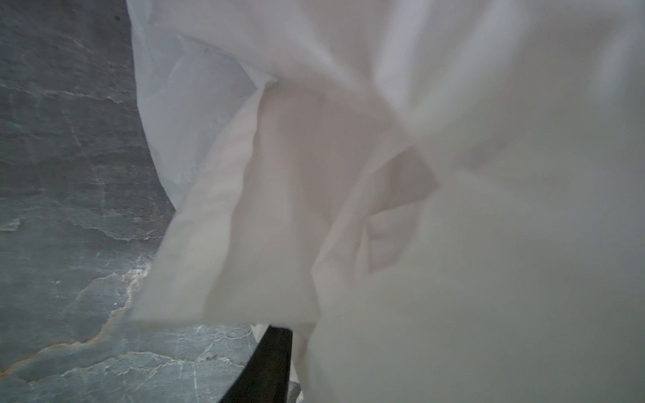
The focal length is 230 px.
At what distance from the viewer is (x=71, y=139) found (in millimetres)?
102

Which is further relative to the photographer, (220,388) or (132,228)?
(220,388)

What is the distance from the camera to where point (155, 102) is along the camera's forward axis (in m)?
0.111

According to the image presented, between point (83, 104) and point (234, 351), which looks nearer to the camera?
point (83, 104)

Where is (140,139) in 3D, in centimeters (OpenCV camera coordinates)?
(-9.0, -2.4, 11.1)

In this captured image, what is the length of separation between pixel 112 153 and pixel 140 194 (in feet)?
0.070

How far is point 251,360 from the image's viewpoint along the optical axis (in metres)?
0.065

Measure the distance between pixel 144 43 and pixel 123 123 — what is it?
0.036 meters

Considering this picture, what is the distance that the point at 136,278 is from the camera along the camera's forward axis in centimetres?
11.8

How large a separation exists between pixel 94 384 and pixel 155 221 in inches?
3.40

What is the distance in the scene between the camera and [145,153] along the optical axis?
0.368ft

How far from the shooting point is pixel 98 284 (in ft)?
0.371

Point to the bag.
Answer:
(454, 244)

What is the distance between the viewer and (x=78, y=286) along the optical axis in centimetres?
11.0

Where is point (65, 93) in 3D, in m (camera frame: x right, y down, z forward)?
(-0.113, -0.041, 0.099)

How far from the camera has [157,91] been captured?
0.363ft

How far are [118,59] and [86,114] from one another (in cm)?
2.8
